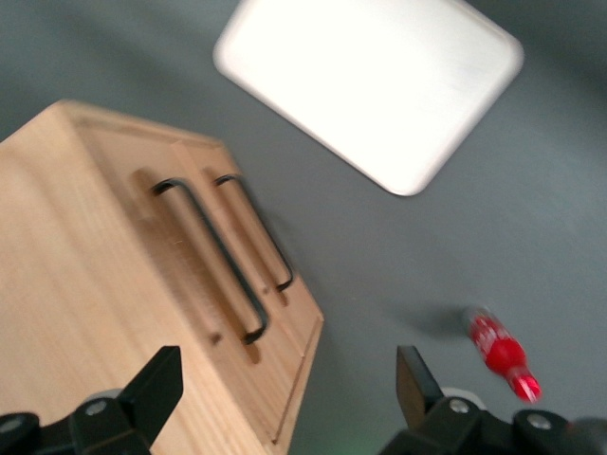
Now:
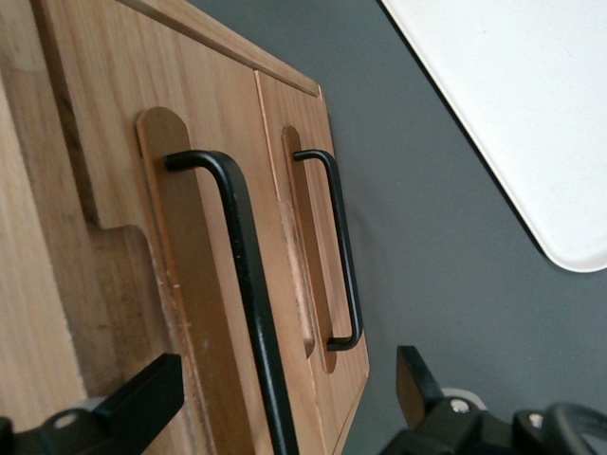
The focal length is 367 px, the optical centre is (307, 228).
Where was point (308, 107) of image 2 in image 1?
[217, 153]
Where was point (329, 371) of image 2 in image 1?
[285, 304]
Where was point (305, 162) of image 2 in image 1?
[225, 184]
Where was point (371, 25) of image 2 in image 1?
[236, 93]
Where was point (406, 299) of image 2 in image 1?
[325, 255]
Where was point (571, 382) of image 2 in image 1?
[439, 264]
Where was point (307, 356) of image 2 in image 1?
[264, 293]
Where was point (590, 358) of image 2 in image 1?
[442, 244]
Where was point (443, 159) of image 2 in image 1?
[310, 158]
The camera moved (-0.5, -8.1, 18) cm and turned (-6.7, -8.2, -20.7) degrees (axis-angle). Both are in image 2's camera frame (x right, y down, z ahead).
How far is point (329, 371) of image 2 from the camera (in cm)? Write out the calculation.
Match in image 1: (285, 304)
Lens distortion: small
With the camera's turn undone = (285, 304) rotated by (6.7, 8.2, 20.7) degrees = (319, 258)
Disparity in y = 258 − 371 = -113 px
Pixels from centre = 258 − 228 = 30 px
Depth = (focal length × move down − pixels from centre × move ahead) ÷ disparity = (367 × (-8.1) − 30 × 18) ÷ (-113) = (-2972.7 − 540) ÷ (-113) = -3512.7 ÷ (-113) = 31.1 cm
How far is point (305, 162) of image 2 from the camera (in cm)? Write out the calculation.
Match in image 1: (225, 184)
Lens distortion: small
With the camera's turn undone = (225, 184) rotated by (6.7, 8.2, 20.7) degrees = (305, 125)
Disparity in y = 125 − 162 = -37 px
Pixels from centre = 125 − 228 = -103 px
Depth = (focal length × move down − pixels from centre × move ahead) ÷ disparity = (367 × (-8.1) − (-103) × 18) ÷ (-37) = (-2972.7 − (-1854)) ÷ (-37) = -1118.7 ÷ (-37) = 30.2 cm
